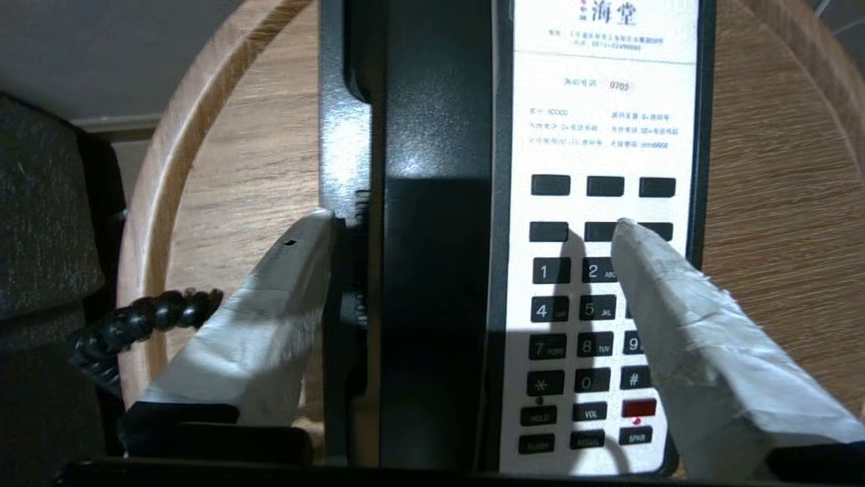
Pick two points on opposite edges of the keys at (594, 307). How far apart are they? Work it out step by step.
Physical size ≈ 1.0 cm
Opposite edges: (580, 307), (615, 307)
Size in the image = 615 - 580 = 35 px
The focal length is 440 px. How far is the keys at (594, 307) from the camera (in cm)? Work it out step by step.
Depth = focal length × physical size / size in the image = 440 × 1.0 / 35 = 12.6 cm
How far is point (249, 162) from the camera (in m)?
0.205
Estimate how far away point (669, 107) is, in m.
0.143
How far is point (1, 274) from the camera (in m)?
0.464
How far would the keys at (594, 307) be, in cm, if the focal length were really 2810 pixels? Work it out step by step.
Depth = focal length × physical size / size in the image = 2810 × 1.0 / 35 = 80.3 cm
